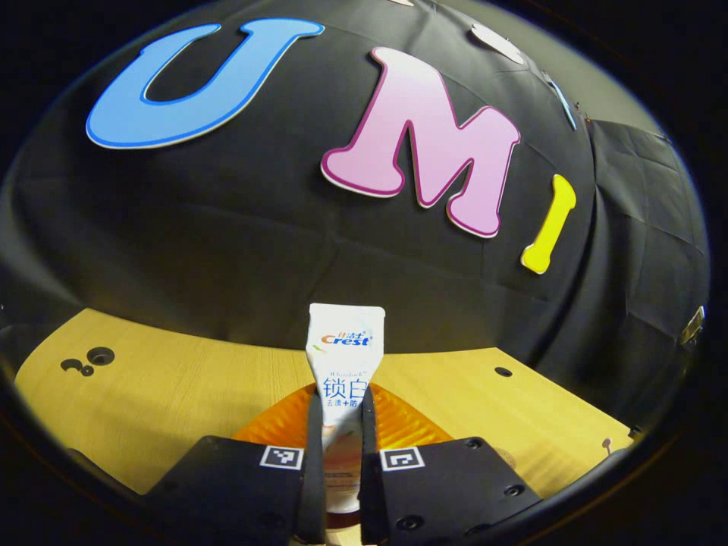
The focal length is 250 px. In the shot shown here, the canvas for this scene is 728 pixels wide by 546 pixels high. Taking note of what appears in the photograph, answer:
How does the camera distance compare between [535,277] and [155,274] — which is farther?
[535,277]

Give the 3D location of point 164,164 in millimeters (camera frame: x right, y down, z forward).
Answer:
(-239, -154, 192)

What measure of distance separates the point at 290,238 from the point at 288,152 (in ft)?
0.412

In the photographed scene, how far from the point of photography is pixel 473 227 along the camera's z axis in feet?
1.280

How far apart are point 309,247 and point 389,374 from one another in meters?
0.294

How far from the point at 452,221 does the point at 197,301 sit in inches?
16.50

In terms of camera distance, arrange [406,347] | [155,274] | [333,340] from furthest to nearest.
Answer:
[406,347] > [155,274] > [333,340]

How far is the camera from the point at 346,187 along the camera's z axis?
291 mm

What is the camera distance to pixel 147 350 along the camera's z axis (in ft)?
0.783

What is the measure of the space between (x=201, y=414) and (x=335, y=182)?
0.358 meters

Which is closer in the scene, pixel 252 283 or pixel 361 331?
pixel 361 331

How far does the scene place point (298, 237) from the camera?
302 mm

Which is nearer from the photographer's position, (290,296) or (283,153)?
(283,153)

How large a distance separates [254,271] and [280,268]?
3.7cm

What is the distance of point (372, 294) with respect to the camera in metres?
0.385

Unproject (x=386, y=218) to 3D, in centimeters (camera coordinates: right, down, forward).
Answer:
(3.2, -8.6, 33.0)

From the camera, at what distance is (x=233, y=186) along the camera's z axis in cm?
24.3

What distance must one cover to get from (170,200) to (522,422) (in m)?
0.676

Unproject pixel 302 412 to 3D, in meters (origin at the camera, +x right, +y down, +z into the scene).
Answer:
(-0.028, 0.075, 0.094)

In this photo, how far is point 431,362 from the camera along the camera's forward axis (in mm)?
493

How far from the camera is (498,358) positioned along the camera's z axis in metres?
0.580

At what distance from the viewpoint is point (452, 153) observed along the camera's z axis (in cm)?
31.7

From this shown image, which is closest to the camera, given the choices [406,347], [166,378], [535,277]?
[166,378]
